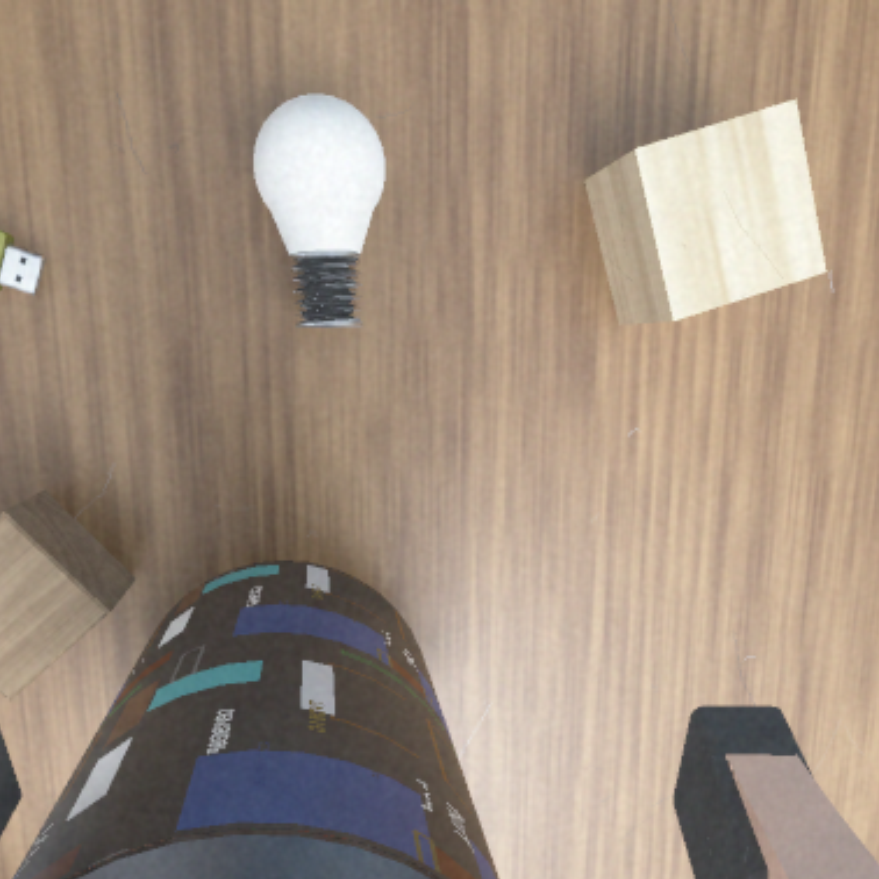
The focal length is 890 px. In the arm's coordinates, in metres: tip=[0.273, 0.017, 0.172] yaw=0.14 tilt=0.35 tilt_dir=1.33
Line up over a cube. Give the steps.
Cube: pixel (22, 594)
Going straight down, the gripper lands at: (330, 541)
Error right in the image ≈ -0.059 m
Error up in the image ≈ -0.004 m
Image right, in the arm's axes = (cos(yaw), sin(yaw)) = (cos(0.14), sin(0.14)) = (0.990, 0.140)
Image up, in the arm's axes = (-sin(yaw), cos(yaw)) = (-0.140, 0.990)
Move = error right × image right + error up × image up = -0.059 × (0.990, 0.140) + (-0.004) × (-0.140, 0.990) = (-0.058, -0.012) m
Target = tip + move = (0.273, 0.017) + (-0.058, -0.012) = (0.215, 0.005) m
Length of the move = √((-0.058)² + (-0.012)²) = 0.059 m
Lined up before moving (within 0.02 m)? 0.059 ≥ 0.02, so no
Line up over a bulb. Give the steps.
Bulb: pixel (322, 198)
Going straight down, the gripper lands at: (330, 541)
Error right in the image ≈ -0.001 m
Error up in the image ≈ 0.069 m
Image right, in the arm's axes = (cos(yaw), sin(yaw)) = (cos(0.14), sin(0.14)) = (0.990, 0.140)
Image up, in the arm's axes = (-sin(yaw), cos(yaw)) = (-0.140, 0.990)
Move = error right × image right + error up × image up = -0.001 × (0.990, 0.140) + 0.069 × (-0.140, 0.990) = (-0.011, 0.068) m
Target = tip + move = (0.273, 0.017) + (-0.011, 0.068) = (0.262, 0.085) m
Length of the move = √((-0.011)² + 0.068²) = 0.069 m
Lined up before moving (within 0.02 m)? 0.069 ≥ 0.02, so no
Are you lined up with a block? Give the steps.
Block: pixel (708, 217)
Going straight down, the gripper lands at: (330, 541)
Error right in the image ≈ 0.069 m
Error up in the image ≈ 0.067 m
Image right, in the arm's axes = (cos(yaw), sin(yaw)) = (cos(0.14), sin(0.14)) = (0.990, 0.140)
Image up, in the arm's axes = (-sin(yaw), cos(yaw)) = (-0.140, 0.990)
Move = error right × image right + error up × image up = 0.069 × (0.990, 0.140) + 0.067 × (-0.140, 0.990) = (0.059, 0.076) m
Target = tip + move = (0.273, 0.017) + (0.059, 0.076) = (0.332, 0.093) m
Length of the move = √(0.059² + 0.076²) = 0.096 m
Lined up (within 0.02 m)? 0.096 ≥ 0.02, so no
